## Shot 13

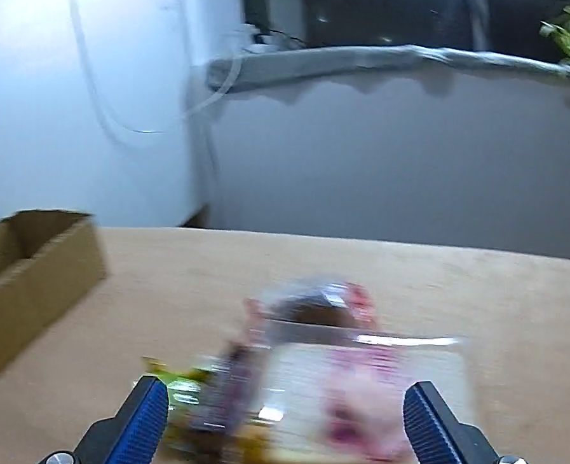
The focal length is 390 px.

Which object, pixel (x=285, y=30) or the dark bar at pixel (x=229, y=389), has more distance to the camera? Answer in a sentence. Given pixel (x=285, y=30) and the dark bar at pixel (x=229, y=389), the farther one from the lens is pixel (x=285, y=30).
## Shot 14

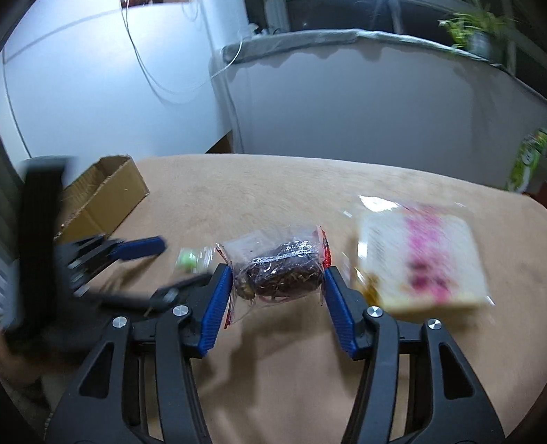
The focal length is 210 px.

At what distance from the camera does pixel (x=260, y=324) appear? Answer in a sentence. From the viewpoint of this photo, pixel (x=260, y=324) is 13.8 centimeters away.
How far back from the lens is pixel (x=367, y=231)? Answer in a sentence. Pixel (x=367, y=231) sits 13.0 centimeters from the camera.
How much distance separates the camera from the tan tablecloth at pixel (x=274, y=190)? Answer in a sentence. The camera sees the tan tablecloth at pixel (x=274, y=190) at a depth of 23.6 centimeters.
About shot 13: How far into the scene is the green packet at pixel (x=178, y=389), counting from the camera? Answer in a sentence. The range from the camera to the green packet at pixel (x=178, y=389) is 18.4 centimeters.
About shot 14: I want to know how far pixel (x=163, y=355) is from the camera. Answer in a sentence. From the lens, pixel (x=163, y=355) is about 5.0 centimeters away.
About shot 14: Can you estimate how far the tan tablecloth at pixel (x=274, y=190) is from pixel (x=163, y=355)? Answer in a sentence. The distance separating pixel (x=163, y=355) and the tan tablecloth at pixel (x=274, y=190) is roughly 20.4 centimeters.
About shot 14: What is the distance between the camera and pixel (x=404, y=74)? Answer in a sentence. The scene depth at pixel (x=404, y=74) is 39.8 centimeters.
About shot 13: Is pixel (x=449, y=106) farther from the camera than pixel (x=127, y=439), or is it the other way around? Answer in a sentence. Of pixel (x=449, y=106) and pixel (x=127, y=439), the more remote from the camera is pixel (x=449, y=106).
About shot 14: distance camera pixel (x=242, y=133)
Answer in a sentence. The estimated depth of pixel (x=242, y=133) from the camera is 74.9 centimeters.
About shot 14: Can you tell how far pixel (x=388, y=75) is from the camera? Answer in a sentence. The distance between the lens and pixel (x=388, y=75) is 42.1 centimeters.
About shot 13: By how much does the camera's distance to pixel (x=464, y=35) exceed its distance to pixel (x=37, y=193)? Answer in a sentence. From the camera, pixel (x=464, y=35) is more distant than pixel (x=37, y=193) by 19.5 centimeters.
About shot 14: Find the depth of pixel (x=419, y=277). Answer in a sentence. Pixel (x=419, y=277) is at a depth of 10.3 centimeters.
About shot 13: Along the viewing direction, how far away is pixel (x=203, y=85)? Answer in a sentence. The distance from the camera to pixel (x=203, y=85) is 77.0 centimeters.
